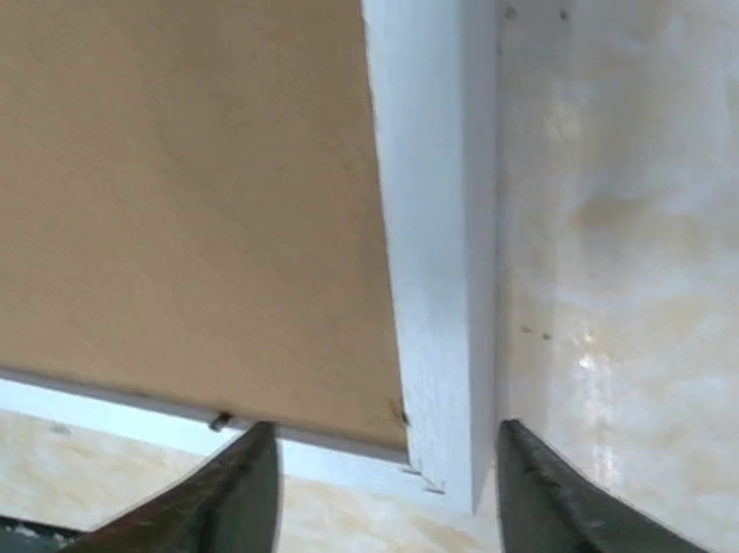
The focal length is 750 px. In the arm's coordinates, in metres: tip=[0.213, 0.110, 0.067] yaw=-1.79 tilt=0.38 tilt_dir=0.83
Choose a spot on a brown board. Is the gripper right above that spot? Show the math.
Brown board: pixel (30, 155)
Spot straight below the gripper: (437, 329)
Error right in the image ≈ -0.112 m
Error up in the image ≈ 0.024 m
Image right, in the arm's axes = (cos(yaw), sin(yaw)) = (cos(-1.79), sin(-1.79)) = (-0.217, -0.976)
Image up, in the arm's axes = (-sin(yaw), cos(yaw)) = (0.976, -0.217)
Move = error right · image right + error up · image up = -0.112 · (-0.217, -0.976) + 0.024 · (0.976, -0.217) = (0.048, 0.104) m
Target = tip + move = (0.213, 0.110) + (0.048, 0.104) = (0.261, 0.214) m
Length of the move = √(0.048² + 0.104²) = 0.115 m
Lined up (within 0.02 m)? 0.115 ≥ 0.02, so no
